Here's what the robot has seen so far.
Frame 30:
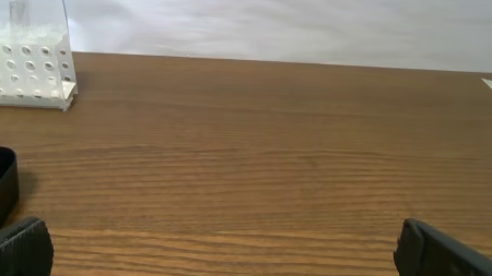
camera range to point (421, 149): 460 mm
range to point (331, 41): 626 mm
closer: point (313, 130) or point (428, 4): point (313, 130)
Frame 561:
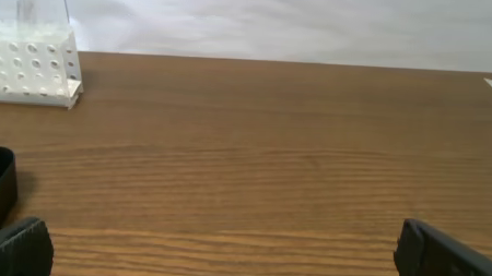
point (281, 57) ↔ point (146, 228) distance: 420 mm
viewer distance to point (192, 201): 341 mm
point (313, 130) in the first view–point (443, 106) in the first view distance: 237 mm
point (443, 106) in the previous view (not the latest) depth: 562 mm
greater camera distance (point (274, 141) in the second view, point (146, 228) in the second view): point (274, 141) in the second view
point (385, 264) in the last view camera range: 309 mm
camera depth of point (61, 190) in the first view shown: 331 mm
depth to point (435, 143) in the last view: 474 mm
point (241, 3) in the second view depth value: 568 mm
